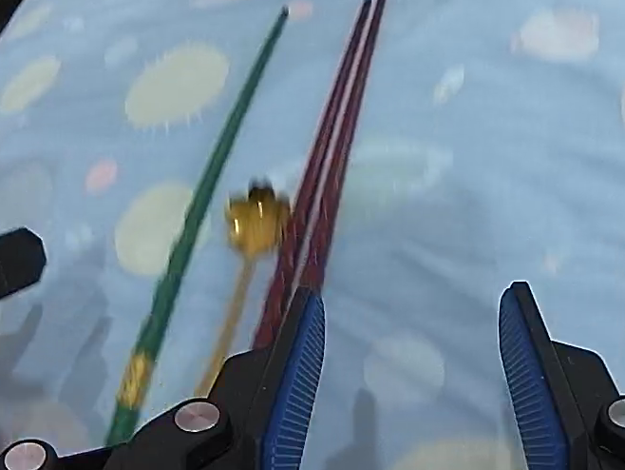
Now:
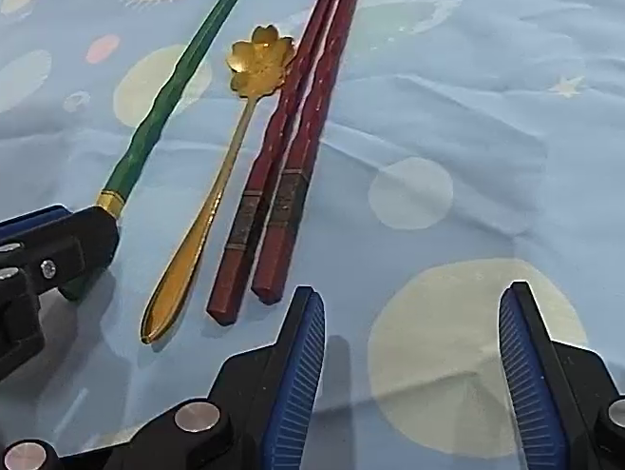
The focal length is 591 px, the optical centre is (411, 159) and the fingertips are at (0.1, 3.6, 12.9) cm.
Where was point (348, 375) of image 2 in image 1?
out of view
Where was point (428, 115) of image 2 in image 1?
[421, 288]
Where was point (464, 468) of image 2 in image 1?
out of view
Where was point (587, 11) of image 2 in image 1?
[578, 172]
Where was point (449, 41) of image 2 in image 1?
[442, 205]
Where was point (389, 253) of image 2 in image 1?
[384, 426]
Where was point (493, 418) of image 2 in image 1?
out of view
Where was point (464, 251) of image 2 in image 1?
[454, 430]
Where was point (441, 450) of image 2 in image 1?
out of view
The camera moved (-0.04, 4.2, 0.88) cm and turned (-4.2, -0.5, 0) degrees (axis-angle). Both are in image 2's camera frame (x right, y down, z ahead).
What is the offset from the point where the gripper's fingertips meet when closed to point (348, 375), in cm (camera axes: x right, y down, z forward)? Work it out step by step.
Match in image 1: out of view, so can't triangulate
Depth ≈ 13.7 cm
Right of the camera ≈ -1.5 cm
Down from the camera ≈ 5.3 cm
Offset = (right, down, depth) − fingertips = (-1.5, 5.3, 13.7) − (0.1, 3.6, 12.9) = (-1.6, 1.7, 0.8) cm
If I closed now, would that point be between the fingertips? maybe
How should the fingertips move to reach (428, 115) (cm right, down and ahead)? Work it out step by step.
Match in image 1: (421, 288)
Lens distortion: small
With the camera's turn undone = (421, 288) rotated by (4.2, 0.5, 0) degrees = (426, 243)
Parallax in y = 243 − 115 = 128 px
Pixels from centre = 243 − 159 = 84 px
Depth = (focal length × move down − pixels from centre × move ahead) / parallax = (591 × 4.2 − 84 × 0.88) / 128 = (2482.2 − 73.92) / 128 = 2408.28 / 128 = 18.8 cm
Right of the camera = (x − centre x) × depth / focal length = (428 − 411) × 18.8 / 591 = 0.5 cm
Down from the camera = (y − centre y) × depth / focal length = (115 − 159) × 18.8 / 591 = -1.4 cm
Offset = (right, down, depth) − fingertips = (0.5, -1.4, 18.8) − (0.1, 3.6, 12.9) = (0.4, -5.0, 5.9) cm
If I closed now, would that point be between the fingertips? no
